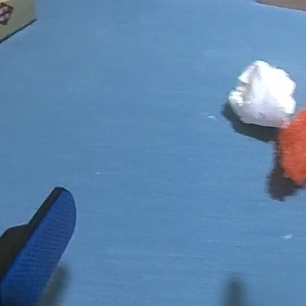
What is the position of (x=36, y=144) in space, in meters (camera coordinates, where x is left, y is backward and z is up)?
(0.091, -0.261, 0.004)

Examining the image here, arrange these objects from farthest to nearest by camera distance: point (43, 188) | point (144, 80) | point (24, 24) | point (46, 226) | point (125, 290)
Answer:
point (24, 24), point (144, 80), point (43, 188), point (125, 290), point (46, 226)

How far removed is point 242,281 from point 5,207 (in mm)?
158

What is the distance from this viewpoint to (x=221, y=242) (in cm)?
20.0

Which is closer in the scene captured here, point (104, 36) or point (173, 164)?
point (173, 164)

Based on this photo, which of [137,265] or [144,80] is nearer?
[137,265]

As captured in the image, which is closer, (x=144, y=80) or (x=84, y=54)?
(x=144, y=80)

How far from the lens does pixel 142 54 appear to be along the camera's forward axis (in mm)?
345

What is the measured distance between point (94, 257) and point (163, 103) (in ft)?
0.479

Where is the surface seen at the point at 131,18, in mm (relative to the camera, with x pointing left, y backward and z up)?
(30, -401, 162)

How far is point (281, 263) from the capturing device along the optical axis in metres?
0.187

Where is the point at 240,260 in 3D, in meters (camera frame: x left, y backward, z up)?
(-0.049, -0.191, -0.064)

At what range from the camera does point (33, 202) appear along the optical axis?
8.83 inches

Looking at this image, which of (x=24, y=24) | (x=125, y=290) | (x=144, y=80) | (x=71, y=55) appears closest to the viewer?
(x=125, y=290)

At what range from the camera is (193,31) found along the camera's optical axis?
0.375 meters

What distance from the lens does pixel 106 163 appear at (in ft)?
0.810

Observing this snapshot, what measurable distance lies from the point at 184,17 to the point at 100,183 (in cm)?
25.9

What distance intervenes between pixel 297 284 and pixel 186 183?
9.8 cm

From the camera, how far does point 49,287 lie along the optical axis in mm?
183

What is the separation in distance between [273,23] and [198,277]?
319 mm

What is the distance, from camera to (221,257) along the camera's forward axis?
0.193 meters

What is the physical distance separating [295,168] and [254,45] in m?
0.201

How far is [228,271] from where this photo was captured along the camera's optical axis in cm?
18.6
